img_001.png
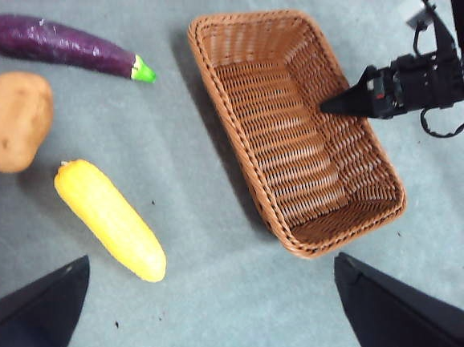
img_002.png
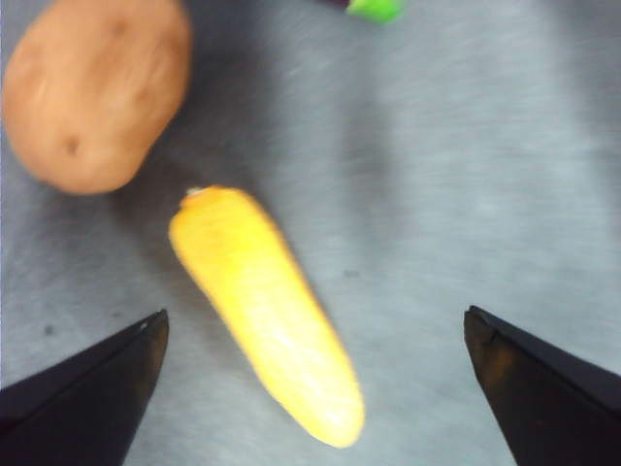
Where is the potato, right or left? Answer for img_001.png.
left
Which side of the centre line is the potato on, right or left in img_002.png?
left
